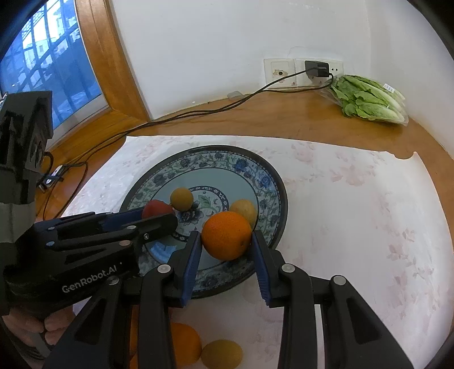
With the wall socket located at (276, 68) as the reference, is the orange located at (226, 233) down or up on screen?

Down

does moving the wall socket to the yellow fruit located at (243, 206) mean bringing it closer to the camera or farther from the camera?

Closer

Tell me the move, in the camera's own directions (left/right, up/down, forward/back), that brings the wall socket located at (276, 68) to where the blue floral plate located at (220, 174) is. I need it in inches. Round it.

5 in to the left / 12 in down / 7 in back

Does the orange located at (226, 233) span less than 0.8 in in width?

No

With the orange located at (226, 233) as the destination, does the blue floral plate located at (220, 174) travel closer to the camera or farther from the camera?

Closer

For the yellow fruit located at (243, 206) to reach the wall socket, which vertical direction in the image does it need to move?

Up

